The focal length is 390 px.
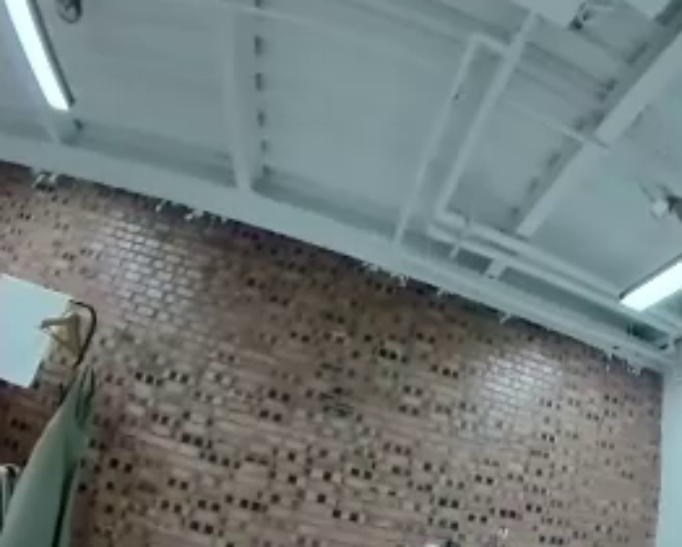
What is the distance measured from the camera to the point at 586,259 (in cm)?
236.5

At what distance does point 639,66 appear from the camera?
4.369 feet

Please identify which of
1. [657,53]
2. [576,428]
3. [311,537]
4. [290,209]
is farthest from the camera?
[290,209]

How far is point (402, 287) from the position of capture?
258.8 centimetres

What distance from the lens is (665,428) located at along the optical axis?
6.744ft

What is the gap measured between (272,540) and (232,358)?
1009 millimetres

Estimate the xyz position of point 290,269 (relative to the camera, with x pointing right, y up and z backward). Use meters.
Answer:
(-0.311, 0.026, -2.613)

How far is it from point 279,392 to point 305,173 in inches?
56.61

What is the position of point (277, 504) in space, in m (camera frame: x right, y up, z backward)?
(-0.407, -1.151, -1.912)

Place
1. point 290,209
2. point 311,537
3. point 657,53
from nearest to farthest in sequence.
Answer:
point 657,53, point 311,537, point 290,209

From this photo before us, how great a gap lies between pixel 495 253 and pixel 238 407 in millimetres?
1732

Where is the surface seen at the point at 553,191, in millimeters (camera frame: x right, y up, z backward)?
(1061, 489, -1923)

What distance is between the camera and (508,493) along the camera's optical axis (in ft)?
6.255

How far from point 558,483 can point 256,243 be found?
96.93 inches

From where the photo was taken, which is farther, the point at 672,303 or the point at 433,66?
the point at 672,303

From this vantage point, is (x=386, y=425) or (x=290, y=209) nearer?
(x=386, y=425)

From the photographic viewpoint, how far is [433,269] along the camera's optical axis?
8.357ft

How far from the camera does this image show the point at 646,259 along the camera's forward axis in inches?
82.80

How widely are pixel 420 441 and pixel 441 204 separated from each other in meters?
1.346

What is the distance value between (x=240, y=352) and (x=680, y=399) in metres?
3.033

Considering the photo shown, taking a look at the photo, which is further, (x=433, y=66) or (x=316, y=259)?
(x=316, y=259)

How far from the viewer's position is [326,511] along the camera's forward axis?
1886mm

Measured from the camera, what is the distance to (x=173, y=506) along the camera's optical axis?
190.5cm
